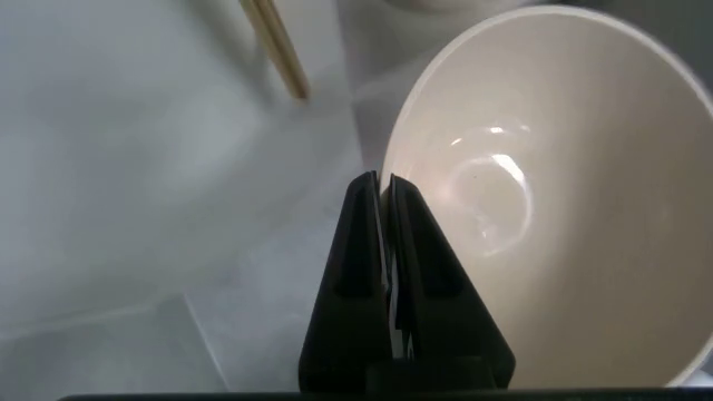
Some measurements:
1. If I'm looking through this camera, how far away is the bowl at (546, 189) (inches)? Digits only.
6.6
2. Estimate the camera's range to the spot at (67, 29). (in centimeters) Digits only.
12.9
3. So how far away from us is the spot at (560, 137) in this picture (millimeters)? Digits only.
160
